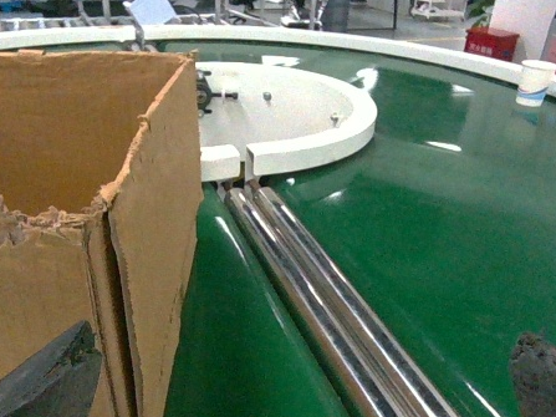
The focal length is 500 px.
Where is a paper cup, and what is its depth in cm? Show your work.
Position in the image: (535, 81)
Edge pixels: (532, 106), (539, 62)
Size in pixels = sqrt((539 - 532)^2 + (106 - 62)^2) = 45 px
Physical size ≈ 9.7 cm
Distance from the camera = focal length * physical size / size in pixels = 500 * 9.7 / 45 = 107.8 cm
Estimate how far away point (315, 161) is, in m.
0.732
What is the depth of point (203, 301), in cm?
47.8
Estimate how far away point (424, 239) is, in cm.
59.3
